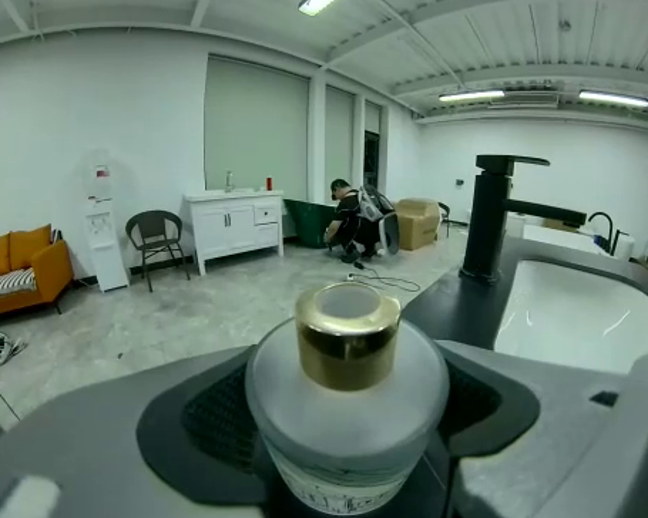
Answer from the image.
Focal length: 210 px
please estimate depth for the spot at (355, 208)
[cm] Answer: 211.7 centimeters
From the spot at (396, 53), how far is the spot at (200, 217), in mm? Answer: 3403 millimeters
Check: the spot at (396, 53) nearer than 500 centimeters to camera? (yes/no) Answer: Yes
